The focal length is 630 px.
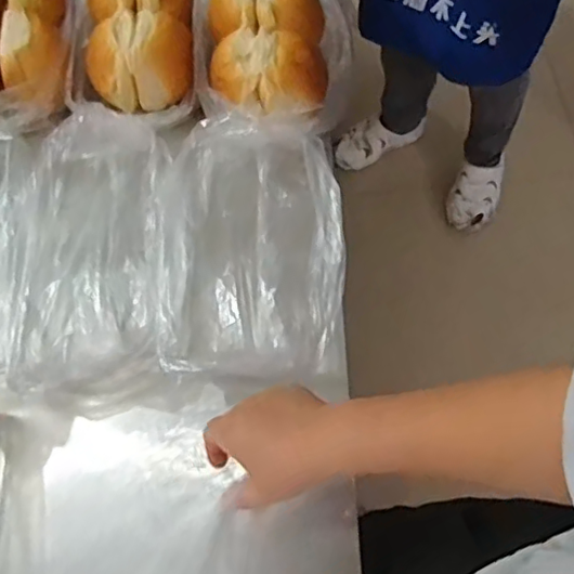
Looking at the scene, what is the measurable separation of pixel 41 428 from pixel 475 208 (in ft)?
3.719

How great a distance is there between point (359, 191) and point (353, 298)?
292mm

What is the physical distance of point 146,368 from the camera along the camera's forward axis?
0.773m

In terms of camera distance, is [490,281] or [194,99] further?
[490,281]

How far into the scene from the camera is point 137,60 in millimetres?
800

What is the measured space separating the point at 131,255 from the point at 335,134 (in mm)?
1008

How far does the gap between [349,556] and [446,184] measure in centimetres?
121.7

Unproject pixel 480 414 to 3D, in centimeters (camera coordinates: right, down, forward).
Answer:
(13.7, 8.9, 44.9)

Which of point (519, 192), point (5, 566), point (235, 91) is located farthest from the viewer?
point (519, 192)

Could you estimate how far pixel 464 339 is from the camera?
64.48 inches

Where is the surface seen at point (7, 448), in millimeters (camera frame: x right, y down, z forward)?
(-310, 176, 753)

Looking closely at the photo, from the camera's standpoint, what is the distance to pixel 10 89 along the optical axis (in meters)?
0.849

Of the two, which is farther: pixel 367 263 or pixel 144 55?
pixel 367 263

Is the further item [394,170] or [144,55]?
[394,170]

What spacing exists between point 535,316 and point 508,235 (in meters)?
0.221

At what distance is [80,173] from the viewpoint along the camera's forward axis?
0.898m

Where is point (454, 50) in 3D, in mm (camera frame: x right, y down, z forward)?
(308, -435, 1090)

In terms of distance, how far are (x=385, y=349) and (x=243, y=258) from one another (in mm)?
975

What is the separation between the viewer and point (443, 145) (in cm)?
168.4

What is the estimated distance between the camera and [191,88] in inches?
33.38

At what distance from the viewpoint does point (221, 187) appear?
82.8 centimetres

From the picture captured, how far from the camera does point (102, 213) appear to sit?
2.738ft

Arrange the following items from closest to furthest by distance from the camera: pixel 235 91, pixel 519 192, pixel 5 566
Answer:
pixel 5 566 → pixel 235 91 → pixel 519 192
